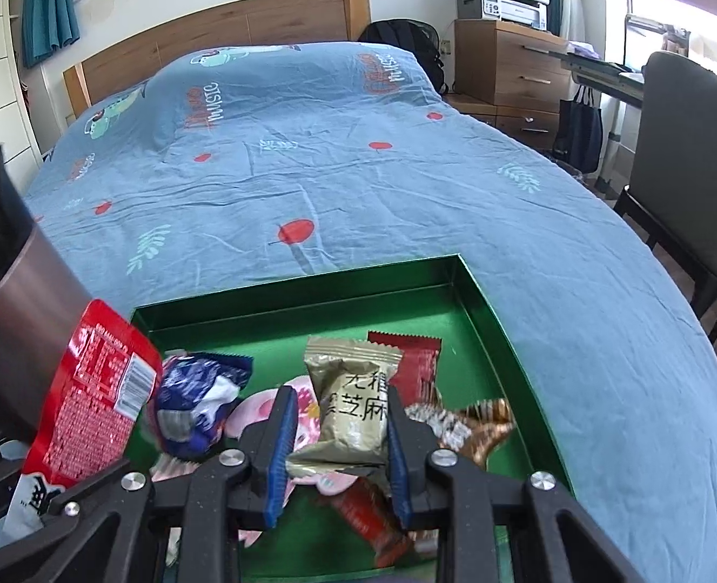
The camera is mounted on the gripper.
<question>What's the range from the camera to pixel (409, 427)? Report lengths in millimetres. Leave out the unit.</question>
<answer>91</answer>
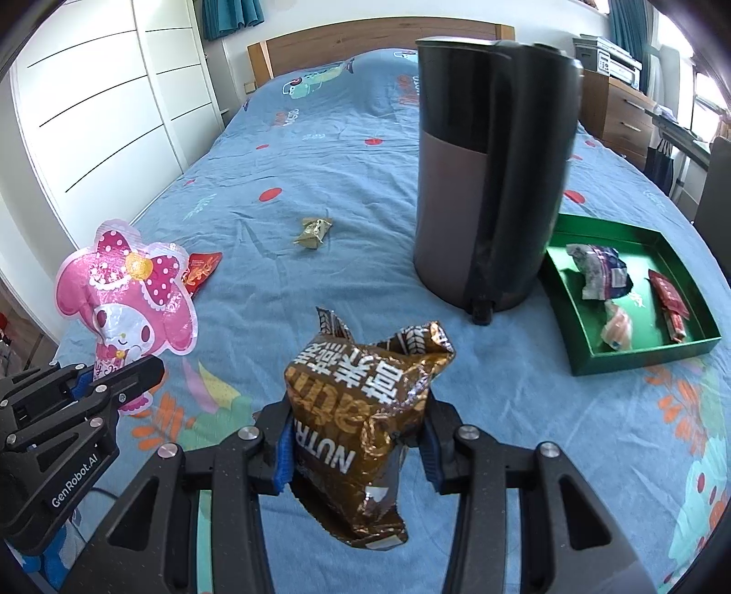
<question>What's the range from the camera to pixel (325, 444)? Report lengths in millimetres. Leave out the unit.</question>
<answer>78</answer>
